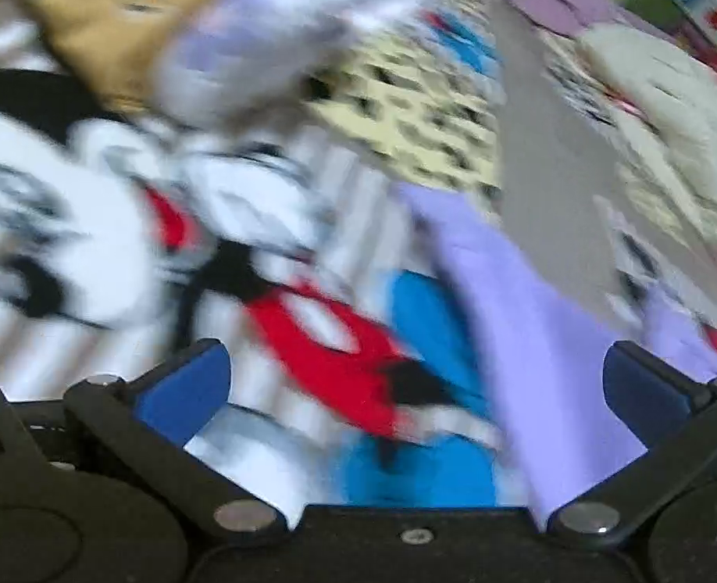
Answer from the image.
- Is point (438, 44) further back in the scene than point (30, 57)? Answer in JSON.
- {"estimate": true}
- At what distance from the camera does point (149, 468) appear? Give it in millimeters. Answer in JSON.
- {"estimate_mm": 75}
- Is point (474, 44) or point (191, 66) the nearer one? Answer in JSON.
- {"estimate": "point (191, 66)"}
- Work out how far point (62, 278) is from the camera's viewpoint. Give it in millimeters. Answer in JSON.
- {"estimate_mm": 190}
